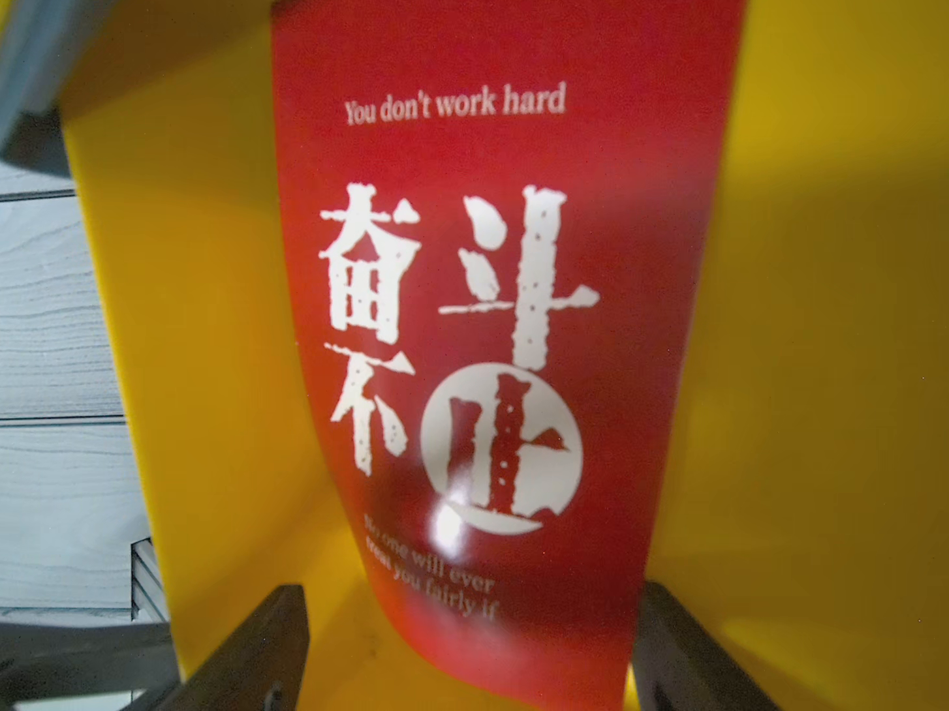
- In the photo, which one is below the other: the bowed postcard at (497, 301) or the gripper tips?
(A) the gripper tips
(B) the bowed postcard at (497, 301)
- A
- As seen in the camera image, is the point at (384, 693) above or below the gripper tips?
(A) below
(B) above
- A
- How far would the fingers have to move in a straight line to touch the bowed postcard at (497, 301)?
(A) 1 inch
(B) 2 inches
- B
